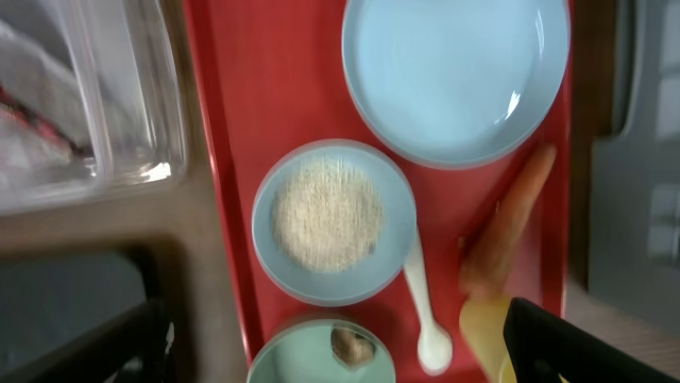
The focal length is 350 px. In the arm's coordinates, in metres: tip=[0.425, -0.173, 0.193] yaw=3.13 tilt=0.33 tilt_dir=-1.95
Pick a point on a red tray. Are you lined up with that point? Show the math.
Red tray: pixel (277, 105)
Spot straight below the gripper: (311, 203)
Error right in the image ≈ -0.026 m
Error up in the image ≈ 0.075 m
Image right, in the arm's axes = (cos(yaw), sin(yaw)) = (cos(3.13), sin(3.13)) = (-1.000, 0.012)
Image up, in the arm's axes = (-sin(yaw), cos(yaw)) = (-0.012, -1.000)
Move = error right × image right + error up × image up = -0.026 × (-1.000, 0.012) + 0.075 × (-0.012, -1.000) = (0.025, -0.075) m
New position = tip + move = (0.425, -0.173) + (0.025, -0.075) = (0.450, -0.248) m
Distance to move = √(0.025² + (-0.075)²) = 0.079 m
Lined up (within 0.02 m)? 0.079 ≥ 0.02, so no
